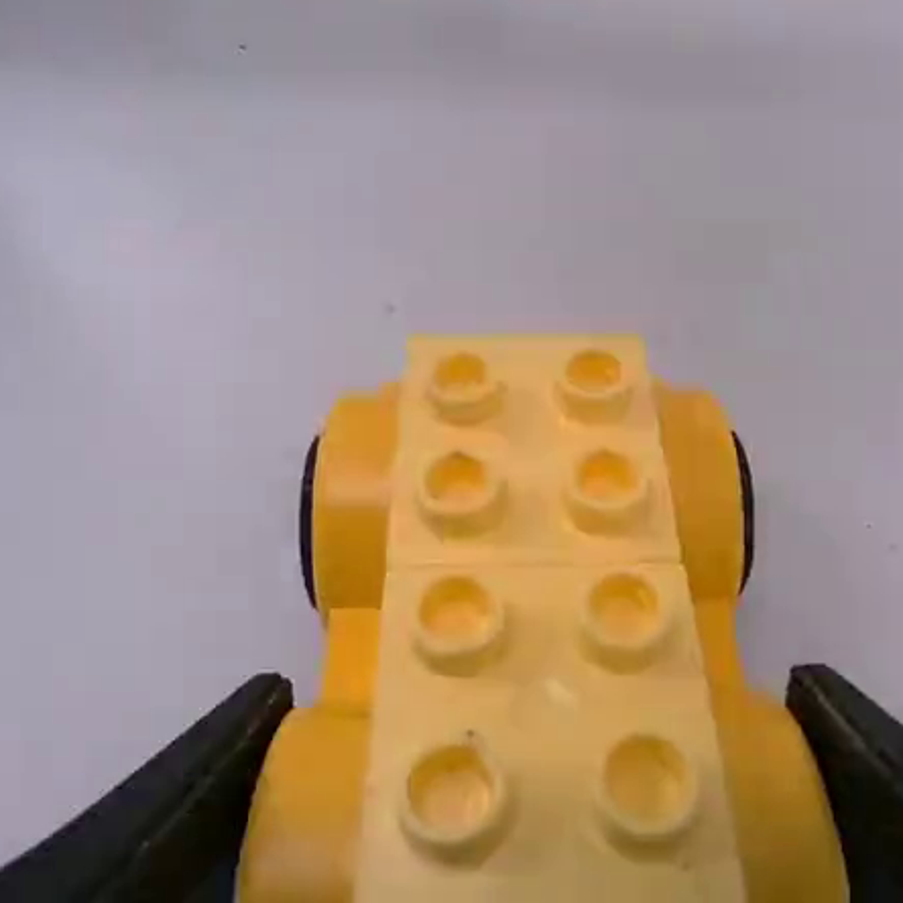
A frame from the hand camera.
Work out how much the end effector should move sideways and vertically to point at the yellow car at pixel (531,558). Round it.
Left 0 in, up 1 in.

